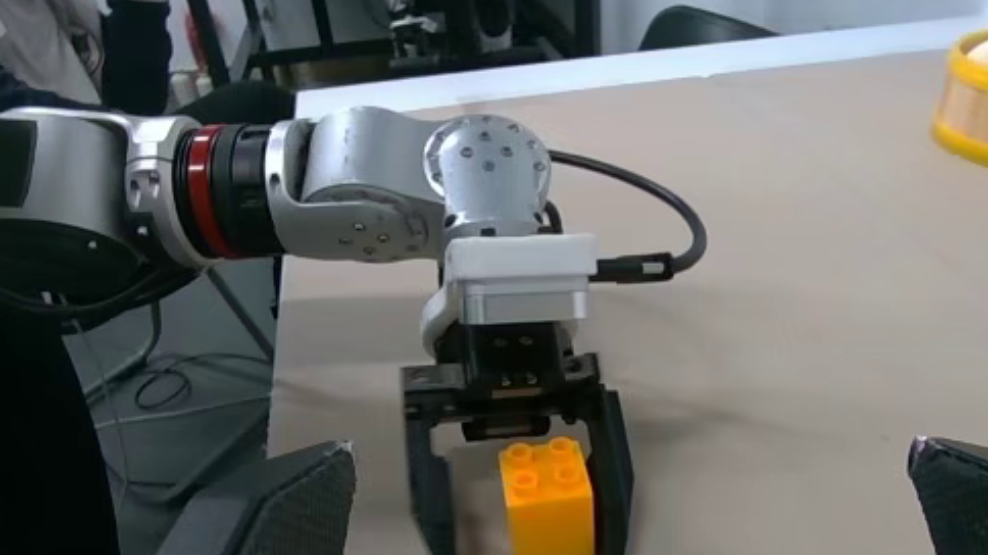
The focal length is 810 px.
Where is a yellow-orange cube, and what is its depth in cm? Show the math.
Location: (548, 484)
Opposite edges: (506, 511), (591, 499)
Span in the image = √((591 − 506)² + (511 − 499)²) = 86 px
True span ≈ 2.9 cm
Distance from the camera = focal length × true span / span in the image = 810 × 2.9 / 86 = 27.3 cm
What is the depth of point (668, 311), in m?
0.43
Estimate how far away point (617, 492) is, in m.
0.29
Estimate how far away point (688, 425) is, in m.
0.35
